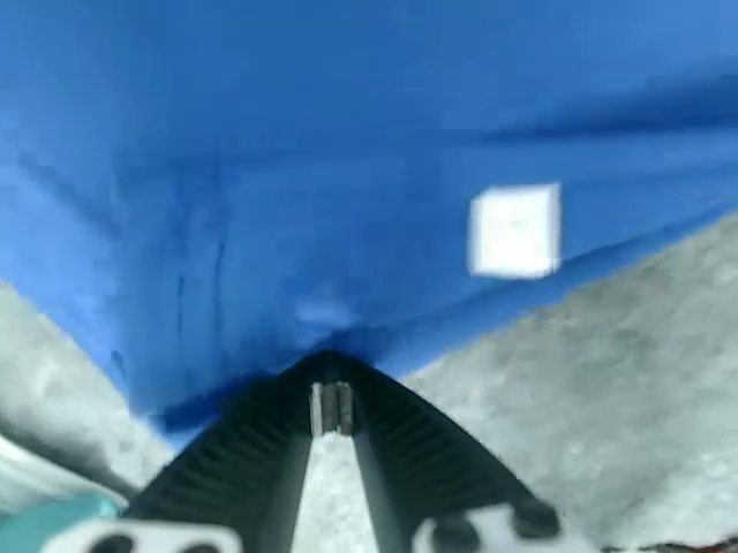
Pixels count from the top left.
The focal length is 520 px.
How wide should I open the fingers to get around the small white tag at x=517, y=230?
Around 2.2 cm.
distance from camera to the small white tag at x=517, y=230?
Around 12.0 cm.
